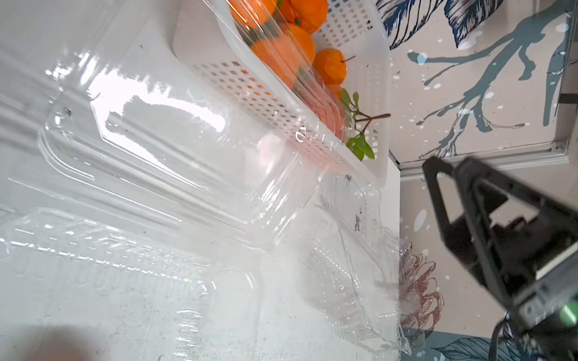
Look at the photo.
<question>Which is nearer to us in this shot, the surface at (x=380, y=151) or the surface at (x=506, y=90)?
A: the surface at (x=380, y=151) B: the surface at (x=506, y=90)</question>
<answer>A: the surface at (x=380, y=151)</answer>
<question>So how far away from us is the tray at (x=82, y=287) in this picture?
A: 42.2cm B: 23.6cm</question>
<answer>B: 23.6cm</answer>
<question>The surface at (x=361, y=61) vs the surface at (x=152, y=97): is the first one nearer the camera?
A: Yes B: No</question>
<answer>B: No</answer>
